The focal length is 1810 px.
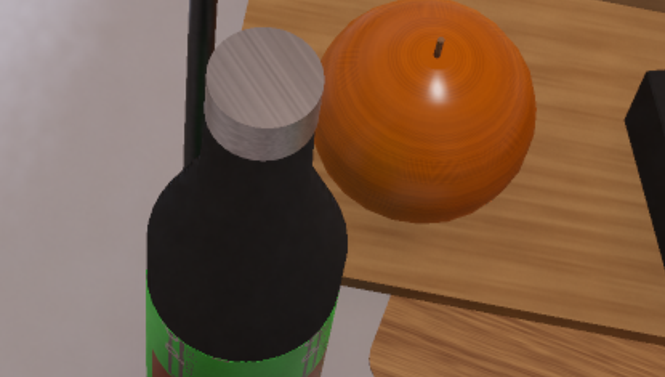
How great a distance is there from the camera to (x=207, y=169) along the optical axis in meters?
0.489

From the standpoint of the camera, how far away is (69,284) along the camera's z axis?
68.1cm

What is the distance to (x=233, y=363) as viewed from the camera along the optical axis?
54.9cm

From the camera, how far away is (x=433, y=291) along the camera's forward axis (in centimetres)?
68.2

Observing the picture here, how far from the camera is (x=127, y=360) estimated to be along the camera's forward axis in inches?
26.33

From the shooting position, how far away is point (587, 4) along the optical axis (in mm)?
750

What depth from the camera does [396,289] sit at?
0.684 m
